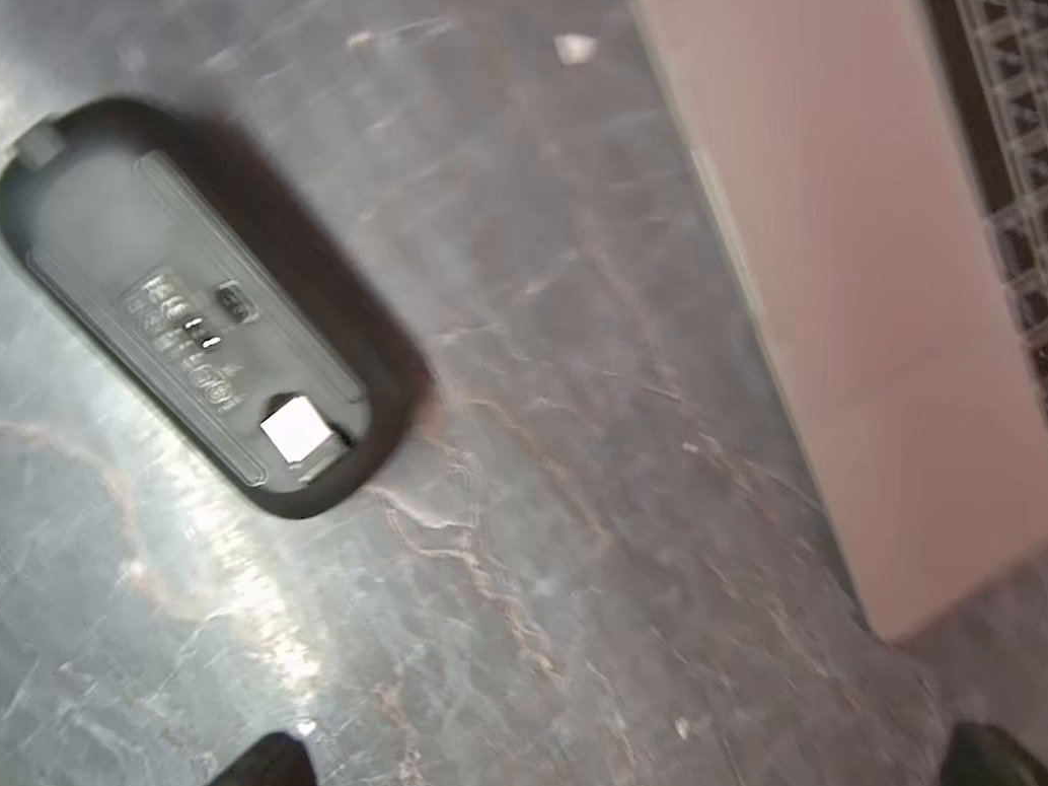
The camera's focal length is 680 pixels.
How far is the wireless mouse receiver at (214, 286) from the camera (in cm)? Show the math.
Real size ~ 5.2 cm
Edge pixels: (128, 372), (282, 220)
Size in the image = sqrt((282 - 128)**2 + (372 - 220)**2) = 216 px
Distance = focal length * real size / size in the image = 680 * 5.2 / 216 = 16.4 cm
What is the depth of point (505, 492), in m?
0.221
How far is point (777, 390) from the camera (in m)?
0.236
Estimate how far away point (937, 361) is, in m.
0.244
